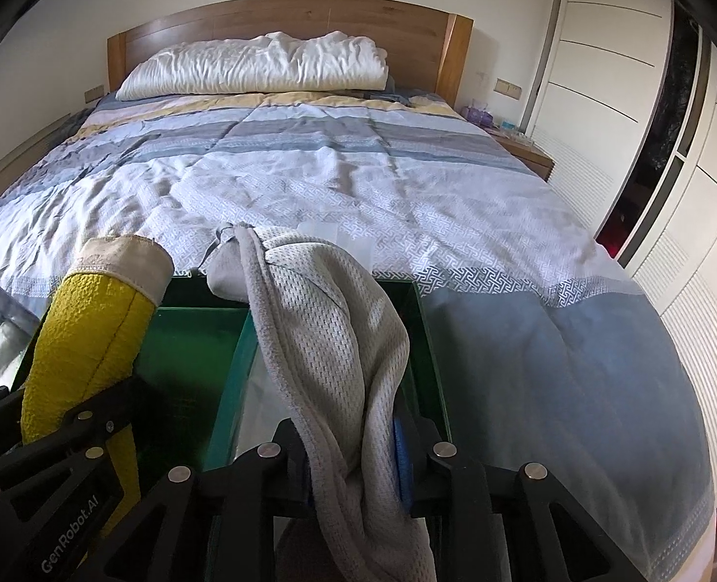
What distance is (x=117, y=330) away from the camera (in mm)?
95

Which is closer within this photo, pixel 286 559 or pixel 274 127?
pixel 286 559

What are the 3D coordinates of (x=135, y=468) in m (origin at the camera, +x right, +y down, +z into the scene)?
(-0.102, 0.078, 0.091)

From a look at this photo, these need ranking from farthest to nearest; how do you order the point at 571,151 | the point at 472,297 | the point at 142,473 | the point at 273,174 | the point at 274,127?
the point at 571,151 → the point at 274,127 → the point at 273,174 → the point at 472,297 → the point at 142,473

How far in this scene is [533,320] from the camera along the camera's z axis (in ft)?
0.73

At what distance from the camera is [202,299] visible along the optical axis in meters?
0.19

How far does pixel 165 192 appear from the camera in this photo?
1.036 ft

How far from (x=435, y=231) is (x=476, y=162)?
0.992 ft

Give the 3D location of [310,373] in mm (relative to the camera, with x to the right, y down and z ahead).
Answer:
(-15, 25, 89)

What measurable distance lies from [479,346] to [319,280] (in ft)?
0.45

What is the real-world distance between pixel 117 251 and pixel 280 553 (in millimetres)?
137

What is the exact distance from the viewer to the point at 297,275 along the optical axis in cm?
10.4

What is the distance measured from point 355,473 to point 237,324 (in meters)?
0.14

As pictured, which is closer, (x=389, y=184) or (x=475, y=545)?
(x=475, y=545)

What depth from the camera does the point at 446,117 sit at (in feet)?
2.57

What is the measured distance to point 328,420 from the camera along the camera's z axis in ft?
0.28

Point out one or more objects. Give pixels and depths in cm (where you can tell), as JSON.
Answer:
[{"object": "gray mesh cloth", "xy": [331, 334]}, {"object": "bed", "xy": [351, 188], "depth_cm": 33.9}, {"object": "green bin", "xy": [194, 334], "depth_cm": 17.9}]

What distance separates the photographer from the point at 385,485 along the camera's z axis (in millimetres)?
71
